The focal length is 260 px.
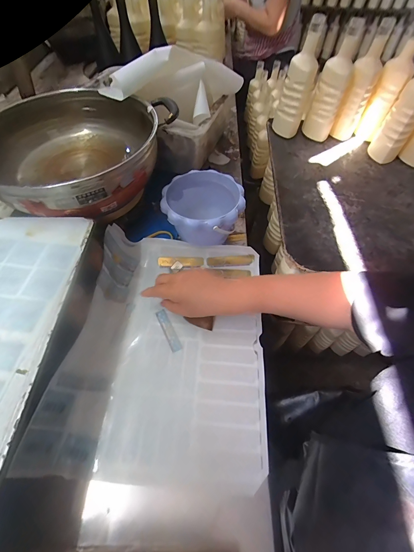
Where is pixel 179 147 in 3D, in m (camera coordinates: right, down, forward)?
(-0.068, -0.312, 0.620)

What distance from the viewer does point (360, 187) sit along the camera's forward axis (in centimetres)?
65.2

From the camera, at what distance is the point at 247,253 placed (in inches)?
21.30

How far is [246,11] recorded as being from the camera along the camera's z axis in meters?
1.319

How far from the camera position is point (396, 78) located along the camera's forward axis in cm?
65.1

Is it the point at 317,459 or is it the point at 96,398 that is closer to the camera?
the point at 317,459

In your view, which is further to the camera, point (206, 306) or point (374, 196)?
point (374, 196)

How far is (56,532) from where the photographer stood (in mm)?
310

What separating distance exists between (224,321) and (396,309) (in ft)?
0.857

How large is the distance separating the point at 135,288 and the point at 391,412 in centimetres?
42.8

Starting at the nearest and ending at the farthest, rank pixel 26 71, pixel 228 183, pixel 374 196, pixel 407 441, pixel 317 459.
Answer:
pixel 407 441 → pixel 317 459 → pixel 228 183 → pixel 374 196 → pixel 26 71

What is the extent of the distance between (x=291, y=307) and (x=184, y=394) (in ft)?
0.695

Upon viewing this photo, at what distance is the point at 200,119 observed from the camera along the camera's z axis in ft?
1.908

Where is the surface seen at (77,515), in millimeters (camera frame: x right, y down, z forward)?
(-167, 308, 328)

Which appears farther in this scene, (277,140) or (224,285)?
(277,140)

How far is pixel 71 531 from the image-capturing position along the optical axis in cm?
31.8

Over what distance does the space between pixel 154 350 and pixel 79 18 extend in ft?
4.237

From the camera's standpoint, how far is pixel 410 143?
2.317ft

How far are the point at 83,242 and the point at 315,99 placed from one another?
2.429 feet

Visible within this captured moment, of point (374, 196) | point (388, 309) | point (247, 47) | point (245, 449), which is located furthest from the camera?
point (247, 47)

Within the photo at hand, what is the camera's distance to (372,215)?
1.947ft

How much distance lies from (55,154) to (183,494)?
64.1 centimetres

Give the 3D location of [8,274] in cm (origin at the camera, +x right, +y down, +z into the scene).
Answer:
(-29.2, -0.2, 37.6)
